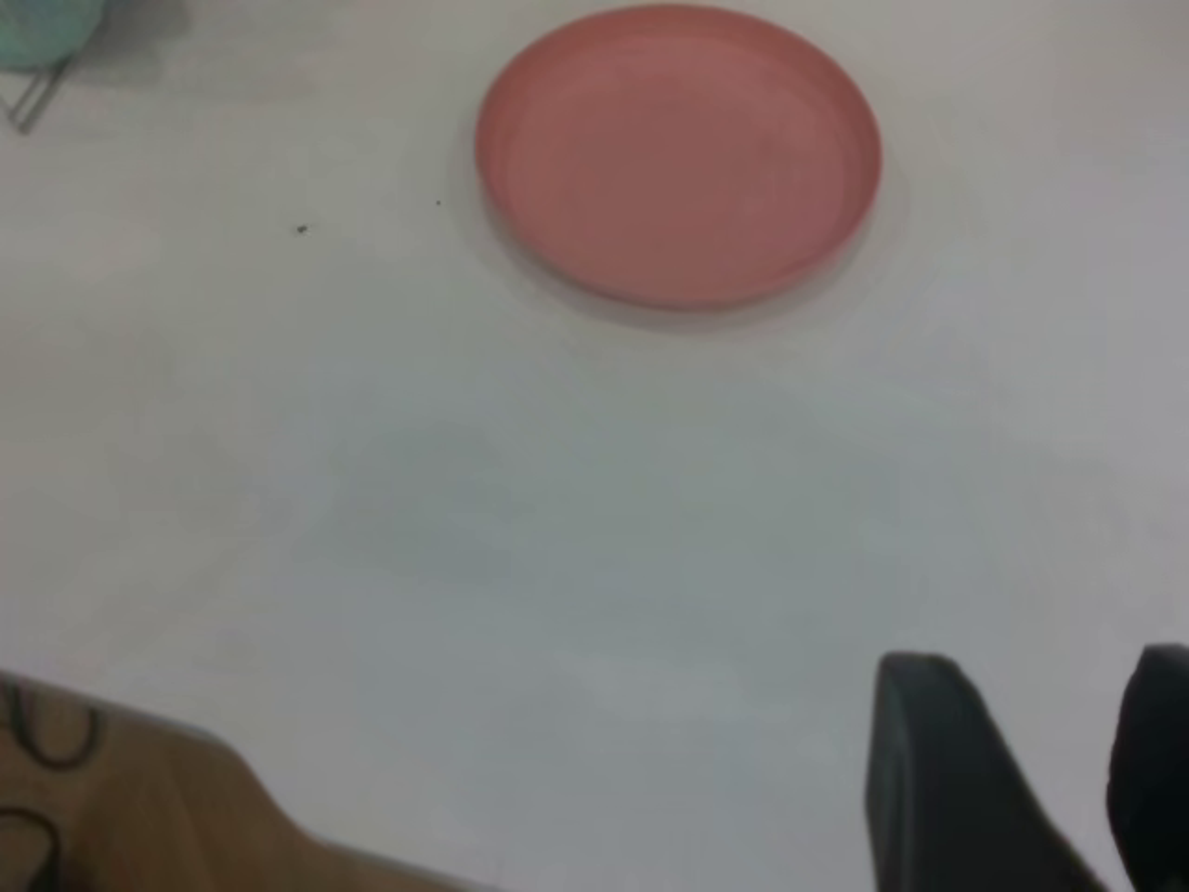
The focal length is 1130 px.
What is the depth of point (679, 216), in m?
0.561
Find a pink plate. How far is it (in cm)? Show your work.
Pixel: (680, 155)
Edges: (476, 157), (881, 157)
Size in the image = 881 − 476 = 405 px
Physical size ≈ 20.4 cm
Depth = focal length × physical size / size in the image = 1130 × 20.4 / 405 = 56.9 cm
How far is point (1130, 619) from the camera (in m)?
0.458
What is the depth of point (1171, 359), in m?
0.524
